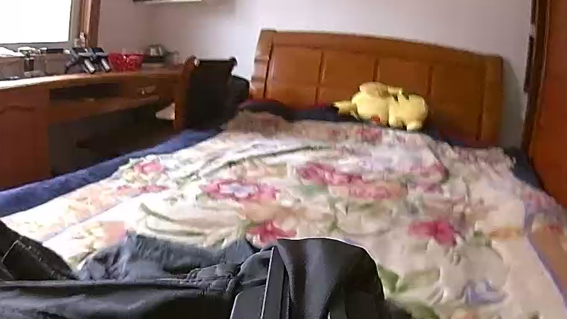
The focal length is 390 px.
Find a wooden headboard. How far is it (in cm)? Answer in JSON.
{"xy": [299, 69], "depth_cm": 211.8}
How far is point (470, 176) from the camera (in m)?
1.309
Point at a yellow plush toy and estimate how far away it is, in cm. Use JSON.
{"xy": [379, 103], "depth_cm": 185.7}
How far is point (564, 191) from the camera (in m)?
1.159
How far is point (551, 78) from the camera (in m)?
1.381
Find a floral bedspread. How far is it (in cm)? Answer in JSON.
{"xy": [441, 215], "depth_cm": 94.6}
